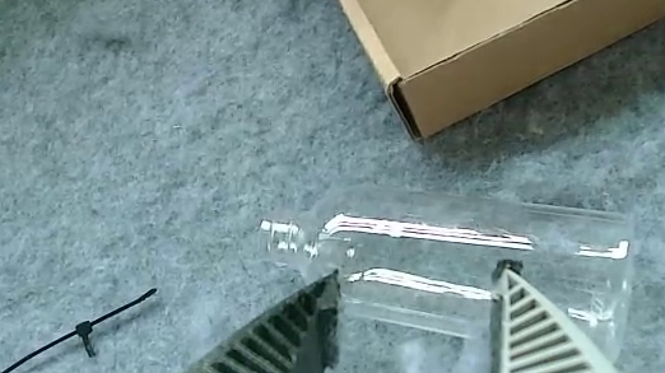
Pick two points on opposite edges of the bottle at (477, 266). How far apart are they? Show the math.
Real size ≈ 12.6 cm
Edges: (265, 237), (629, 288)
Apparent size = √((629 − 265)² + (288 − 237)²) = 368 px
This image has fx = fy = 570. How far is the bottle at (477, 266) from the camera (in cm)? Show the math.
Depth = focal length × real size / apparent size = 570 × 12.6 / 368 = 19.5 cm
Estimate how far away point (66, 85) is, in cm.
27.7
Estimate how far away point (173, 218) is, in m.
0.234
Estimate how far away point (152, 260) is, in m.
0.231
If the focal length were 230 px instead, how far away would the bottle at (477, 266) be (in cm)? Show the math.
Depth = focal length × real size / apparent size = 230 × 12.6 / 368 = 7.9 cm
